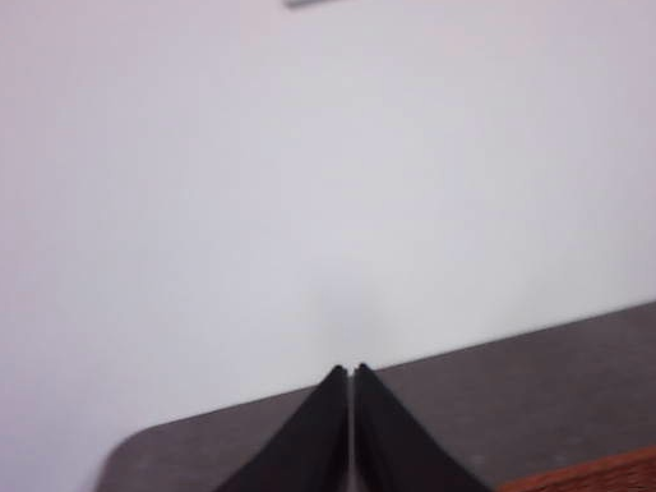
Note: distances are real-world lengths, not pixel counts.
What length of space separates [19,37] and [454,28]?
0.495m

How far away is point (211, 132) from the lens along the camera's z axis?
69.5 cm

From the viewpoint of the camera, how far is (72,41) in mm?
667

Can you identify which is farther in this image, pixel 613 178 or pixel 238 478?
pixel 613 178

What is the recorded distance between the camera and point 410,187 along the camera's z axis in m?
0.718

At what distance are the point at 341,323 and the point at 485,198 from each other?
0.805 feet

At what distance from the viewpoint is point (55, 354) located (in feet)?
2.417

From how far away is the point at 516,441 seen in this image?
611 mm

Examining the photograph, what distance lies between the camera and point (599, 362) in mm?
695

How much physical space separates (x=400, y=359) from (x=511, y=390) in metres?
0.155

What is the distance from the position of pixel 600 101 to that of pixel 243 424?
0.602m

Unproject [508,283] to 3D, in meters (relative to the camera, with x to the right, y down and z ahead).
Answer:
(0.239, 0.049, 0.761)

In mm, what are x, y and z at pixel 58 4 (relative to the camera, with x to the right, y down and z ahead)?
(-299, -268, 658)

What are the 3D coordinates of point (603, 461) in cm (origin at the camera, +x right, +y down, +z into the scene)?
(23.2, 18.2, 48.4)

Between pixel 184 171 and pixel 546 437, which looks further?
pixel 184 171

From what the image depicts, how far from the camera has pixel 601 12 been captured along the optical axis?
26.87 inches

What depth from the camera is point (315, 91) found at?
0.690 m

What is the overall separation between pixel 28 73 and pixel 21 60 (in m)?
0.015

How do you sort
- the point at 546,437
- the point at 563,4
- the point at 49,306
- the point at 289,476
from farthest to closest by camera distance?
the point at 49,306 > the point at 563,4 > the point at 546,437 > the point at 289,476

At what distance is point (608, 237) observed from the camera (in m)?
0.753

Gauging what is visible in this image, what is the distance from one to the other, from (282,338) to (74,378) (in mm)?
263

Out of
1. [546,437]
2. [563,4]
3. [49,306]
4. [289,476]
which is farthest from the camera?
[49,306]

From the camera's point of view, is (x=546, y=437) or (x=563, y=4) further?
(x=563, y=4)
